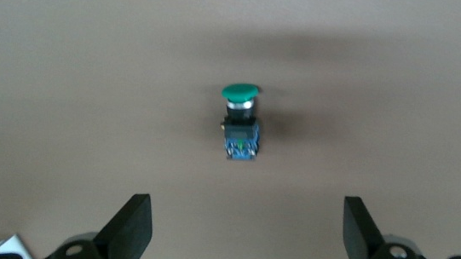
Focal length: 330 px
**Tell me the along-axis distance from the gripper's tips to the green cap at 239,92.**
18 centimetres

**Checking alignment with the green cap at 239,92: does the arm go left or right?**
Left

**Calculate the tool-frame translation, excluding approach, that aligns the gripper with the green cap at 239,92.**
Left by 2 centimetres, up by 3 centimetres

